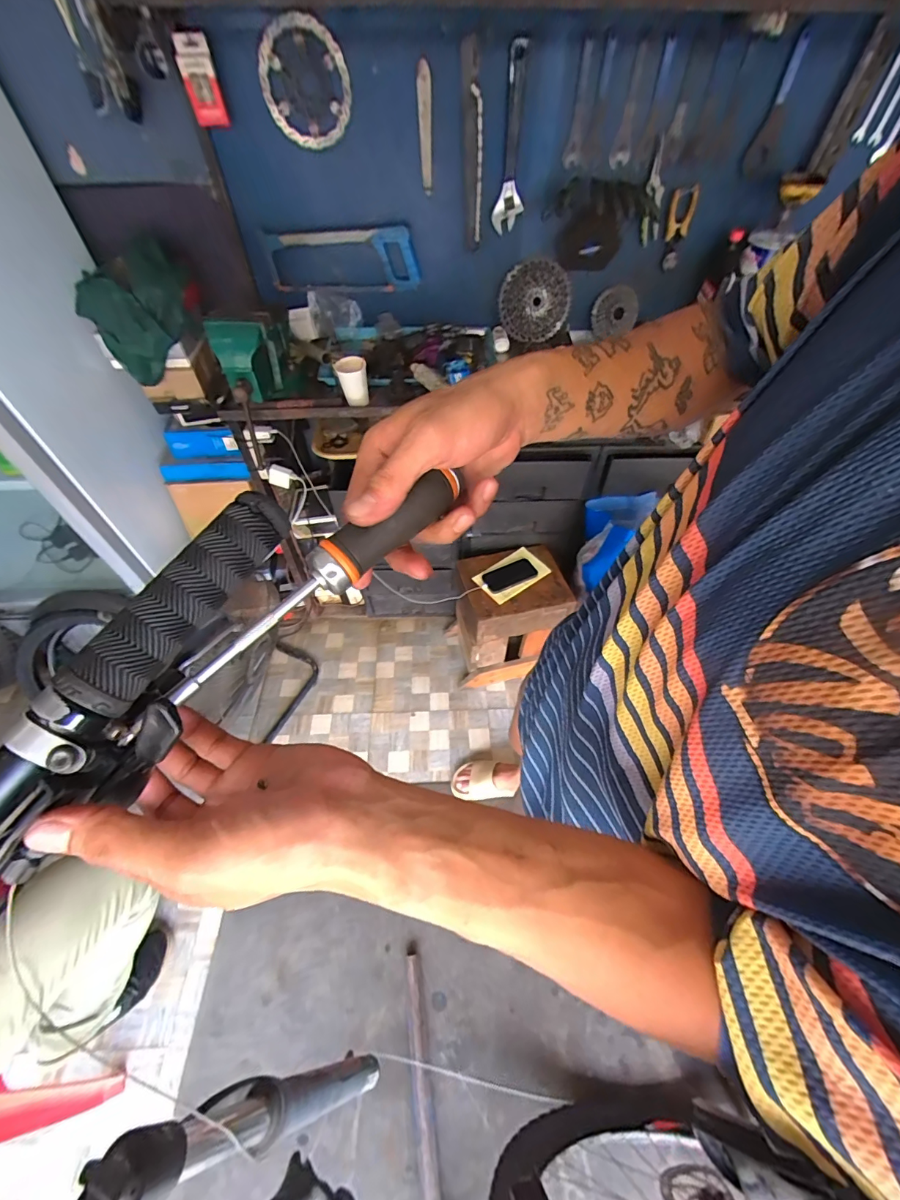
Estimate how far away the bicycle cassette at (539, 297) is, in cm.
117.9
